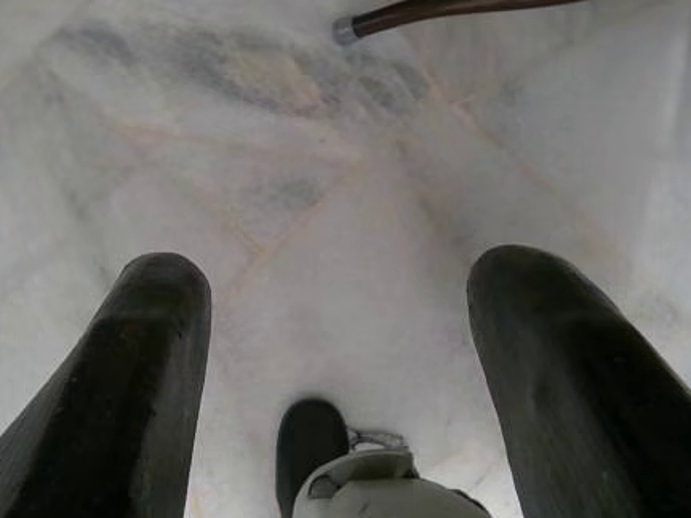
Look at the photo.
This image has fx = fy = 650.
Prompt: depth of point x=383, y=179
(A) 82.9 inches
(B) 46.0 inches
(C) 25.5 inches
(D) 14.1 inches
Response: C

Prompt: Give the 3D distance separating point x=315, y=138 and point x=475, y=270.
(A) 11.2 inches
(B) 21.7 inches
(C) 3.0 inches
(D) 5.8 inches
Response: B

Prompt: How far away from the viewer does point x=656, y=378 sit?
(A) 0.8 inches
(B) 1.5 inches
(C) 2.8 inches
(D) 5.1 inches
Response: C

